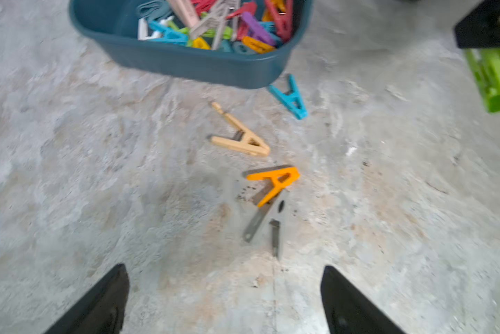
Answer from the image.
(1) To measure how far the orange clothespin at (282, 177) is from the gripper, holding the tape's zero end at the orange clothespin at (282, 177), which way would the tape run as seen from the camera, right or left?
Solution: left
(2) If this image were a map with north pointing down, which of the blue clothespin at (291, 99) or the orange clothespin at (282, 177) would lie further north?
Solution: the orange clothespin
(3) With y growing downward, would a filter keeping objects whose y is smaller than the y of the orange clothespin at (282, 177) keep the blue clothespin at (291, 99)?
Solution: yes
